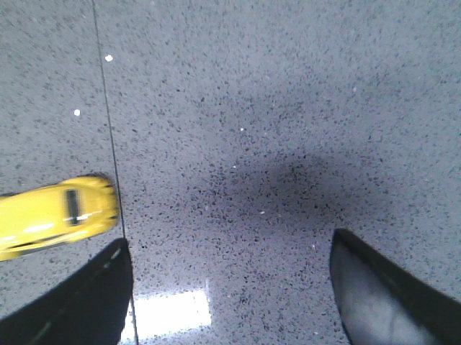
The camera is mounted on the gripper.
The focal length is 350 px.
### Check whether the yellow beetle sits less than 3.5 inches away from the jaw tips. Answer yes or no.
No.

